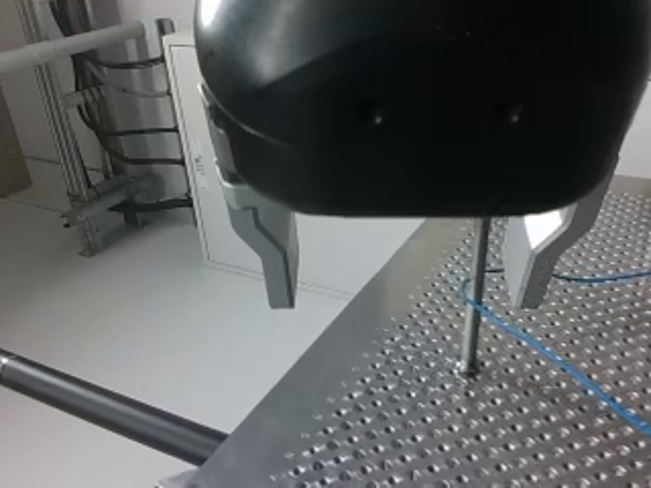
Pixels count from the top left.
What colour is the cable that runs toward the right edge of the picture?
blue
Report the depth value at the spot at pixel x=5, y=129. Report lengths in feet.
8.5 ft
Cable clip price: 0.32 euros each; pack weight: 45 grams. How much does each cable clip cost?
Each cable clip costs 0.32 euros.
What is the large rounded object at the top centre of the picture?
It is the black body of the robot's gripper.
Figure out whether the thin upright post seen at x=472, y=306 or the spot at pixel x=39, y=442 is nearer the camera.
the thin upright post seen at x=472, y=306
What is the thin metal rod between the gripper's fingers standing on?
the metal table full of holes
